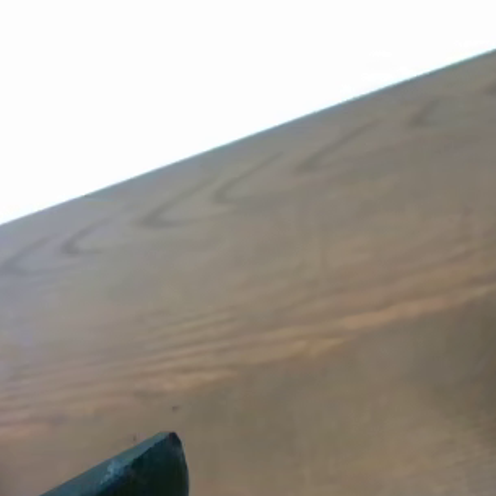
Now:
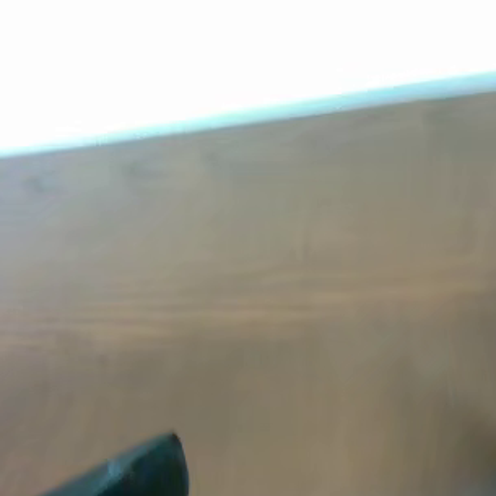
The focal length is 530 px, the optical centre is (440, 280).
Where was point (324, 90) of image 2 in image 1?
[311, 99]
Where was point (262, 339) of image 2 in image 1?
[303, 363]
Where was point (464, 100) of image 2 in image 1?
[446, 89]
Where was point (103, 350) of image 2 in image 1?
[171, 392]
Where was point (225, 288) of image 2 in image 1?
[261, 320]
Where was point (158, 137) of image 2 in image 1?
[168, 173]
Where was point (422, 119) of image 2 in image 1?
[408, 117]
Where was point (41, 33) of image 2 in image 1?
[42, 97]
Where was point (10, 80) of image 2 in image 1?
[24, 144]
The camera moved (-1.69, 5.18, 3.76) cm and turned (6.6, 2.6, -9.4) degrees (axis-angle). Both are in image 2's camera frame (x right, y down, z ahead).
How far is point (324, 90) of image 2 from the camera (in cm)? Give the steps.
Match in image 1: (311, 99)
Lens distortion: small
Corrected for the turn = (311, 99) rotated by (-6.6, -2.6, 9.4) degrees = (316, 143)
Shift in y = 143 - 90 = 53 px
Pixels from centre = 143 - 280 = -137 px
Depth = (focal length * move down - pixels from centre * move ahead) / shift = (530 * 5.18 - (-137) * 3.76) / 53 = (2745.4 - (-515.12)) / 53 = 3260.52 / 53 = 61.5 cm
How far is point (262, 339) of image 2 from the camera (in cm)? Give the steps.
Match in image 1: (303, 363)
Lens distortion: small
Corrected for the turn = (303, 363) rotated by (-6.6, -2.6, 9.4) degrees = (256, 402)
Shift in y = 402 - 339 = 63 px
Pixels from centre = 402 - 280 = 122 px
Depth = (focal length * move down - pixels from centre * move ahead) / shift = (530 * 5.18 - 122 * 3.76) / 63 = (2745.4 - 458.72) / 63 = 2286.68 / 63 = 36.3 cm
